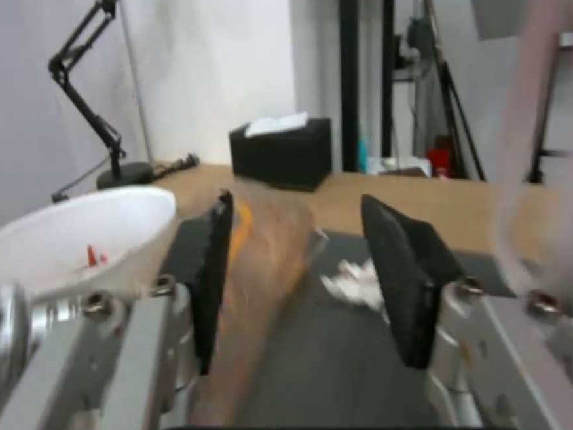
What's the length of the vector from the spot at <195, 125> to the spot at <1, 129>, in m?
0.563 metres
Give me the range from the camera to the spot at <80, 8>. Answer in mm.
879 millimetres
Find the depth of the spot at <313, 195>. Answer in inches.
25.3 inches
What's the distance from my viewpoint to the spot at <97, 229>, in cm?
45.4 centimetres
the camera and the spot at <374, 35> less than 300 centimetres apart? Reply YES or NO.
YES
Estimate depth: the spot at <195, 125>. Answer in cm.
90.0 centimetres
